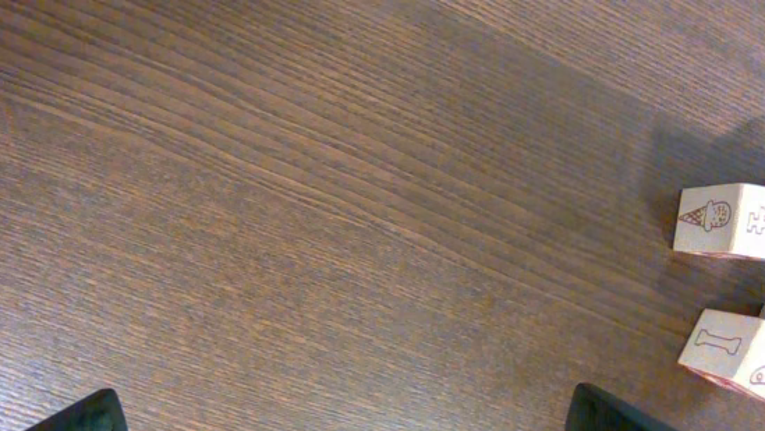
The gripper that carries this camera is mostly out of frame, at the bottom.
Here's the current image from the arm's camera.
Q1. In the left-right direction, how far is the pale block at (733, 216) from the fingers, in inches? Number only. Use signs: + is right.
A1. 6.4

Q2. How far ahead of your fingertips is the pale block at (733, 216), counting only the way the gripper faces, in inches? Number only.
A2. 4.2

